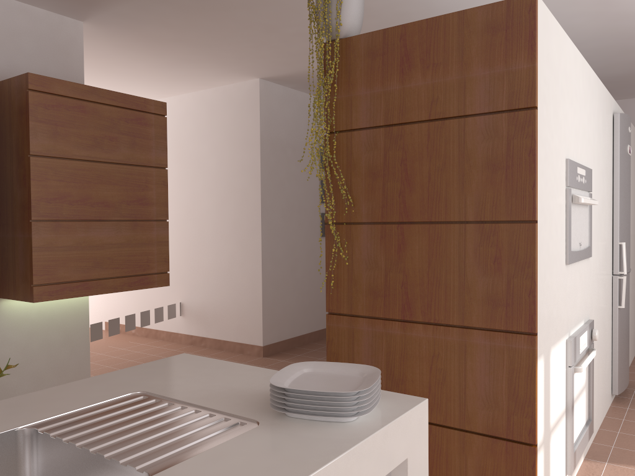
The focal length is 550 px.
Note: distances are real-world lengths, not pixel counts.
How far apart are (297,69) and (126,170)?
1904 millimetres

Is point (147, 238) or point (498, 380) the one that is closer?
point (498, 380)

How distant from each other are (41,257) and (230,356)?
239 cm

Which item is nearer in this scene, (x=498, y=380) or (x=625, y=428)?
(x=498, y=380)

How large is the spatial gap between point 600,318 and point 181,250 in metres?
3.83

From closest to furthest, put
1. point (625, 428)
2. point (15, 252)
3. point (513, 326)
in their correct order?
point (513, 326)
point (15, 252)
point (625, 428)

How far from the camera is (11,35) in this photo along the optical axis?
314 centimetres

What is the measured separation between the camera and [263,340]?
496 cm

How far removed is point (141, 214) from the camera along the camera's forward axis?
11.2 ft

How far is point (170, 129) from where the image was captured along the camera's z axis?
5.58 m

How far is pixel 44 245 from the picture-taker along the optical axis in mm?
2928

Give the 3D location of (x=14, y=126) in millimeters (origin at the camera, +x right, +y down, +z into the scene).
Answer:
(-1621, -596, 2943)

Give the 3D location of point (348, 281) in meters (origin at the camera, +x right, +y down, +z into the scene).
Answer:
(0.13, 0.19, 2.39)

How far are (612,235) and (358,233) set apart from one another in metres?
2.17

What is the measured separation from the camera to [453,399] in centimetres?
213

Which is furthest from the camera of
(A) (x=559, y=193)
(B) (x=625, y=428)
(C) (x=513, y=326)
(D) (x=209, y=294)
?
(D) (x=209, y=294)

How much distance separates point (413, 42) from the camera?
2.19m

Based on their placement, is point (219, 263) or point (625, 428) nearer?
point (625, 428)

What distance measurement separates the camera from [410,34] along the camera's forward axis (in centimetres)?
219

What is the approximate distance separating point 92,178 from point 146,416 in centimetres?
230

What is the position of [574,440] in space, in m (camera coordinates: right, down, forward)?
(1.17, 0.93, 2.51)

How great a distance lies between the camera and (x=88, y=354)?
3.54 metres

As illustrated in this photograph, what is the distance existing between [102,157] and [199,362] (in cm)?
202
